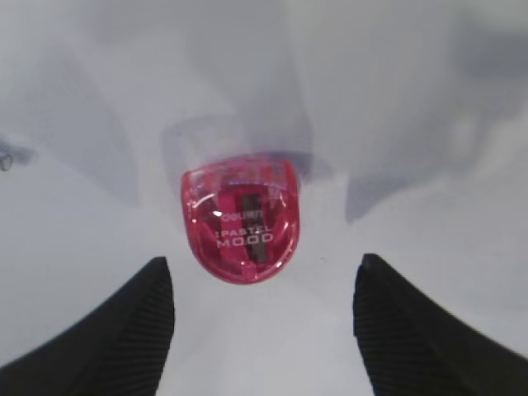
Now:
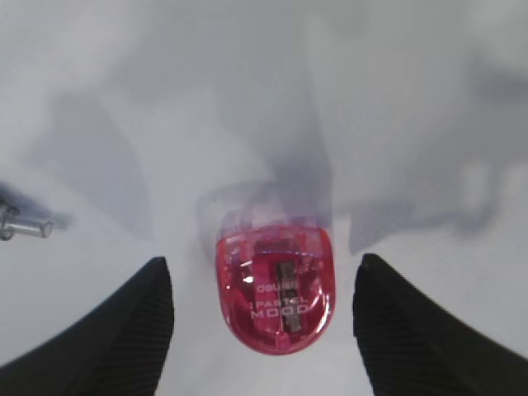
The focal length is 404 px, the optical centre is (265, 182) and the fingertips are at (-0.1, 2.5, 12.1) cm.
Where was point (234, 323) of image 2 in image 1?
[201, 253]
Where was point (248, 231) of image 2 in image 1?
[213, 165]
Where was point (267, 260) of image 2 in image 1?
[232, 191]
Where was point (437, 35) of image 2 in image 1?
out of view
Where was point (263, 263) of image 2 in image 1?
[229, 195]
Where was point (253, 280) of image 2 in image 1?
[219, 212]
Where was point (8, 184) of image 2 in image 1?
out of view
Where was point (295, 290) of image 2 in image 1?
[260, 219]
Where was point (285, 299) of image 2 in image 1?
[250, 227]
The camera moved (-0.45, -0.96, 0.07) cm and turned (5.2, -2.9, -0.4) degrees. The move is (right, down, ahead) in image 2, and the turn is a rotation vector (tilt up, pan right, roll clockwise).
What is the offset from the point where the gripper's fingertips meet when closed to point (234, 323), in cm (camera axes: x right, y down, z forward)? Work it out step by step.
Match in image 1: (201, 253)
Lens distortion: small
Corrected for the turn = (201, 253) rotated by (-5.2, 2.9, 0.4) degrees = (220, 291)
Shift in y = 291 - 323 = -32 px
Pixels from centre = 291 - 182 = 109 px
Depth = (focal length * move down - pixels from centre * move ahead) / shift = (404 * (-0.96) - 109 * 0.07) / (-32) = (-387.84 - 7.63) / (-32) = -395.47 / (-32) = 12.4 cm
Right of the camera = (x - centre x) * depth / focal length = (234 - 265) * 12.4 / 404 = -1.0 cm
Down from the camera = (y - centre y) * depth / focal length = (323 - 182) * 12.4 / 404 = 4.3 cm
Offset = (right, down, depth) - fingertips = (-1.0, 4.3, 12.4) - (-0.1, 2.5, 12.1) = (-0.9, 1.8, 0.3) cm
If I closed now, would that point be between the fingertips? maybe
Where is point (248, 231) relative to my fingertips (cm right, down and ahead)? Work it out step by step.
Match in image 1: (213, 165)
Lens distortion: small
Corrected for the turn = (213, 165) rotated by (-5.2, 2.9, 0.4) degrees = (234, 201)
Shift in y = 201 - 231 = -30 px
Pixels from centre = 201 - 182 = 19 px
Depth = (focal length * move down - pixels from centre * move ahead) / shift = (404 * (-0.96) - 19 * 0.07) / (-30) = (-387.84 - 1.33) / (-30) = -389.17 / (-30) = 13.0 cm
Right of the camera = (x - centre x) * depth / focal length = (248 - 265) * 13.0 / 404 = -0.5 cm
Down from the camera = (y - centre y) * depth / focal length = (231 - 182) * 13.0 / 404 = 1.6 cm
Offset = (right, down, depth) - fingertips = (-0.5, 1.6, 13.0) - (-0.1, 2.5, 12.1) = (-0.4, -0.9, 0.9) cm
If I closed now, would that point be between the fingertips? maybe
